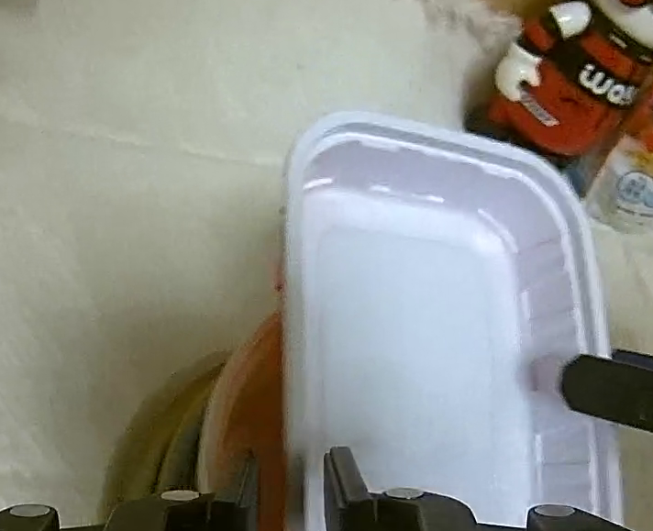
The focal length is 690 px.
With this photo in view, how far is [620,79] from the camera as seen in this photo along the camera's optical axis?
46.3cm

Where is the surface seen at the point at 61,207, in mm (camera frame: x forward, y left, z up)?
(346, 141, 32)

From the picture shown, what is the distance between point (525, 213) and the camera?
23.1cm

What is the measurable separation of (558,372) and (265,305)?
0.645 feet

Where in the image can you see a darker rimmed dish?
[160, 446]

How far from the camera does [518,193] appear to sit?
0.227 meters

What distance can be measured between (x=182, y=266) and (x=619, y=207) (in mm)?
386

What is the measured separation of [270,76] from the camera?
0.453 meters

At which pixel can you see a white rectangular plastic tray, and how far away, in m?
[416, 326], 0.222 m

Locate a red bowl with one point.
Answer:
(251,391)

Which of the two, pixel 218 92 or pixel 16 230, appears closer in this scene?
pixel 16 230

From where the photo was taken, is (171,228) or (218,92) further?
(218,92)

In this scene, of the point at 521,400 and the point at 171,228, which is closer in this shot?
the point at 521,400

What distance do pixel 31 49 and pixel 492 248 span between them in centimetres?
29.0

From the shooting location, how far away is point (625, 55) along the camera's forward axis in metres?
0.451

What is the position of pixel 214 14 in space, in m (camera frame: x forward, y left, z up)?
(0.426, 0.072, 0.166)

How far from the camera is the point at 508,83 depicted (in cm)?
48.2

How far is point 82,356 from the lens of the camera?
31.3 cm

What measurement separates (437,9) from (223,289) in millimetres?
309

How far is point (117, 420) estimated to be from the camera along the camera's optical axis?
0.305m
